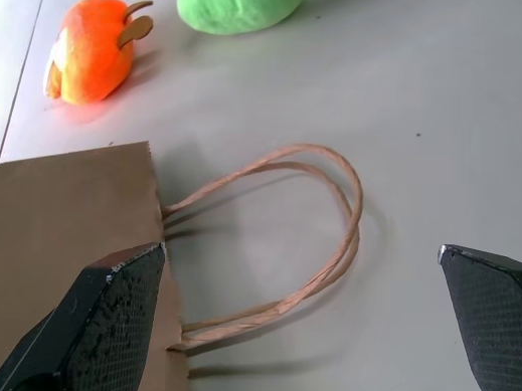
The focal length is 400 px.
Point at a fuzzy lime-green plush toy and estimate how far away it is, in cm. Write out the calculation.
Pixel: (211, 11)
Edges: (179, 13), (290, 13)
Span in the image = 290 - 179 = 111 px
Actual span ≈ 7.6 cm
Distance from the camera = focal length * actual span / span in the image = 400 * 7.6 / 111 = 27.4 cm
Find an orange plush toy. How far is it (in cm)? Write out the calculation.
Pixel: (93, 50)
Edges: (60, 29), (131, 65)
Span in the image = sqrt((131 - 60)^2 + (65 - 29)^2) = 80 px
Actual span ≈ 5.6 cm
Distance from the camera = focal length * actual span / span in the image = 400 * 5.6 / 80 = 28.0 cm
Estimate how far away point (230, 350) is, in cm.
16.9
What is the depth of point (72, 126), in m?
0.303
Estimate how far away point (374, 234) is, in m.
0.173
